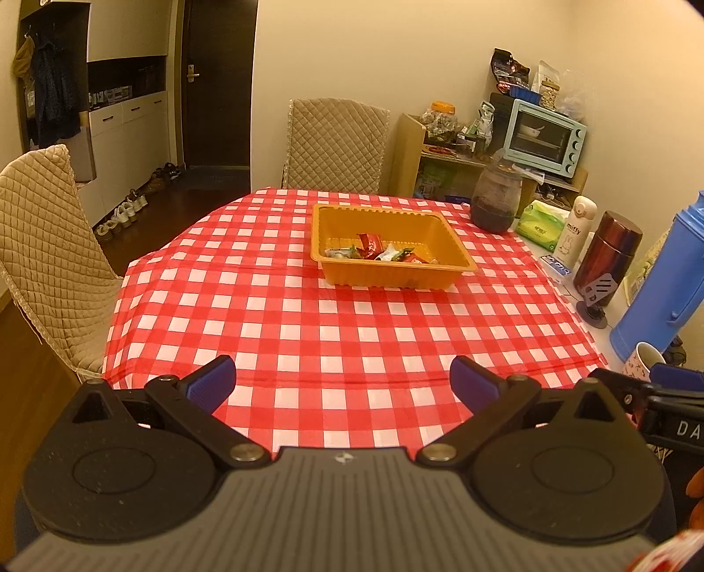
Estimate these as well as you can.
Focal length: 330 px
* **farther from lens, the spot at (325,159) or the orange plastic tray @ (383,216):** The spot at (325,159).
* **viewer distance to the spot at (199,42):** 93.7 in.
* **camera-to-spot at (353,340) distance:** 18.0 in.
